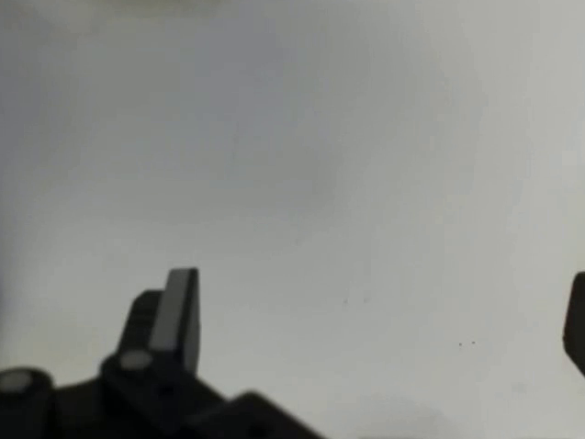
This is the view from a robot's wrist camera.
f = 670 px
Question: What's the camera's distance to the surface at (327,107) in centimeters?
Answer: approx. 24.5 centimeters

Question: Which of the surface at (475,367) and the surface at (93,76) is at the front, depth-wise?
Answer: the surface at (93,76)

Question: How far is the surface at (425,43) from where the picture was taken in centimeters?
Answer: approx. 23.8 centimeters

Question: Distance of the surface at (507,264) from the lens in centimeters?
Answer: approx. 29.4 centimeters

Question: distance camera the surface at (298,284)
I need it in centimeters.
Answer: approx. 28.4 centimeters

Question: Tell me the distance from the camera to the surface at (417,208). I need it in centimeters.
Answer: approx. 27.3 centimeters

